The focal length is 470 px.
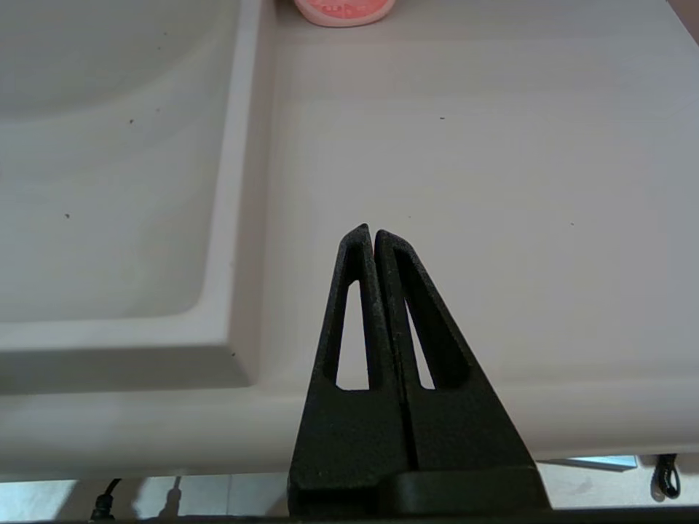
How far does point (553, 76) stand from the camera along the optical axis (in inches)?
14.49

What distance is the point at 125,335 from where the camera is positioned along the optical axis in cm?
19.9

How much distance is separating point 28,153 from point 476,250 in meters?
0.385

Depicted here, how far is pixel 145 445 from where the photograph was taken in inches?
9.08

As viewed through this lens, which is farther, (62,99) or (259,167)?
(62,99)

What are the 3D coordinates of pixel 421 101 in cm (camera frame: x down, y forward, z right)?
(-12.3, 35.8, 5.5)

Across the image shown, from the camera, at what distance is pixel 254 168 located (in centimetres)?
28.3

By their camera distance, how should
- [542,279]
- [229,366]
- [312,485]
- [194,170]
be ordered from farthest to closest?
[194,170], [542,279], [229,366], [312,485]

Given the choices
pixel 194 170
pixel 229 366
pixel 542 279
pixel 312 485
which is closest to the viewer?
pixel 312 485

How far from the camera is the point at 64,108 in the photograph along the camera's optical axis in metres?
0.419

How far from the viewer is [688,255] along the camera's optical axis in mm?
278

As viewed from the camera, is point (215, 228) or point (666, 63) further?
point (666, 63)

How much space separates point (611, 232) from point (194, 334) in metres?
0.250

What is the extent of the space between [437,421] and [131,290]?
280 mm

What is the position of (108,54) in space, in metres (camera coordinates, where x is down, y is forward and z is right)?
(-0.180, 0.400, -0.210)

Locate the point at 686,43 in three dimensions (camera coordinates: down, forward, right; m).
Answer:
(-0.181, 0.384, 0.278)

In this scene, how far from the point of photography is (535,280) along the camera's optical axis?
0.892 ft

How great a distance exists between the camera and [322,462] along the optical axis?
69 millimetres

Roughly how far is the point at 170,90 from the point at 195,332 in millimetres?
289

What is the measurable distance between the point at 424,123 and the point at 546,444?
229mm

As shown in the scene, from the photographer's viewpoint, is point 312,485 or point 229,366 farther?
point 229,366

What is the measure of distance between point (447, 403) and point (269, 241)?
0.750ft

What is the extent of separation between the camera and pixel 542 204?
302mm
